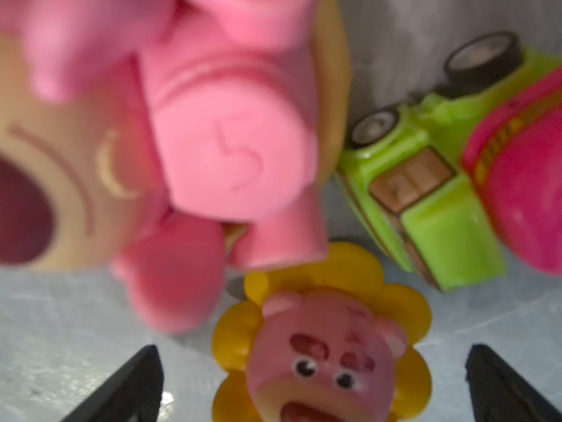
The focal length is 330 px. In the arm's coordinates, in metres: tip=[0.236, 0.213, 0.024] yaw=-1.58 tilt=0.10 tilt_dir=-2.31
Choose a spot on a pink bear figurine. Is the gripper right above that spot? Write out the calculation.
Pink bear figurine: at (87, 107)
Spot straight below the gripper: (307, 321)
Error right in the picture: about -0.023 m
Error up in the picture: about 0.080 m
Picture right, in the arm's axes = (cos(yaw), sin(yaw)) = (cos(-1.58), sin(-1.58)) = (-0.009, -1.000)
Picture up, in the arm's axes = (-sin(yaw), cos(yaw)) = (1.000, -0.009)
Move = error right * picture right + error up * picture up = -0.023 * (-0.009, -1.000) + 0.080 * (1.000, -0.009) = (0.080, 0.022) m
Target = tip + move = (0.236, 0.213) + (0.080, 0.022) = (0.316, 0.235) m
Distance to move = sqrt(0.080^2 + 0.022^2) = 0.083 m
Lined up (within 0.02 m)? 0.083 >= 0.02, so no
